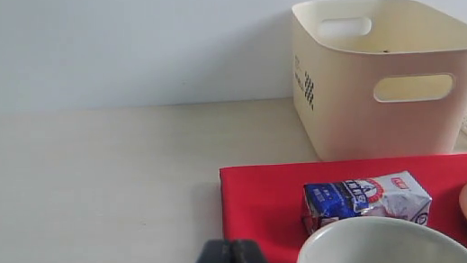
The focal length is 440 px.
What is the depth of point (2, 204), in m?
0.466
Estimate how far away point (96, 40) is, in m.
0.612
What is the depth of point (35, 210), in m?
0.456
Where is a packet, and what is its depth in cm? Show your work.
Location: (395, 195)
Edges: (302, 206), (429, 197)
Span in the image = √((429 − 302)² + (206 − 197)²) = 127 px
Physical span ≈ 10.1 cm
Distance from the camera = focal length × physical span / span in the image = 440 × 10.1 / 127 = 35.0 cm
